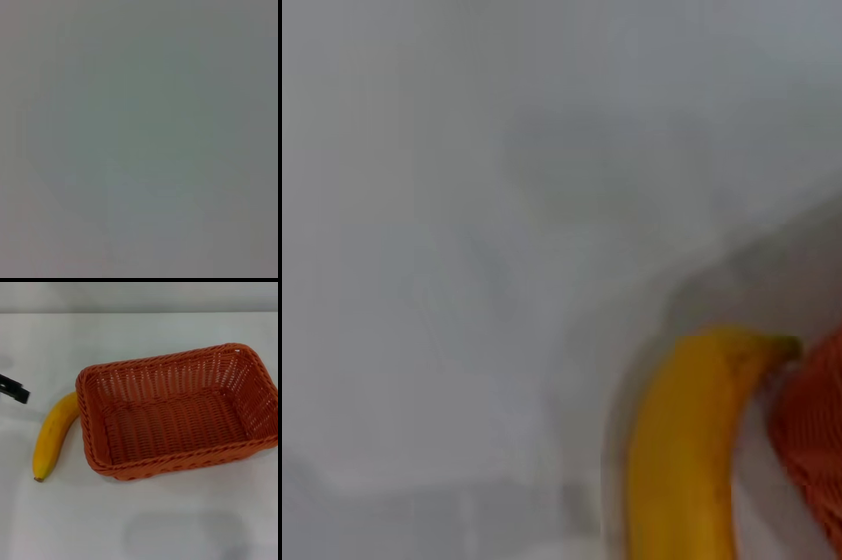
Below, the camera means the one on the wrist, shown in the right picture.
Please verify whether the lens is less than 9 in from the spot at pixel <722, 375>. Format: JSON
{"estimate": false}

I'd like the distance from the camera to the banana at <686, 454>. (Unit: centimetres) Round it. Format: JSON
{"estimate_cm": 29}

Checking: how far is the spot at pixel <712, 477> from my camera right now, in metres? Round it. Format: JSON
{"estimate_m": 0.29}

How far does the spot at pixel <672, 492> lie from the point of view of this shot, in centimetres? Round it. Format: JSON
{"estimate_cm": 29}

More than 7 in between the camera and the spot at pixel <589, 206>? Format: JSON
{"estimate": true}

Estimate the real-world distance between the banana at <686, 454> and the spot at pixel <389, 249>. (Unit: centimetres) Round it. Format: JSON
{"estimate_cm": 15}

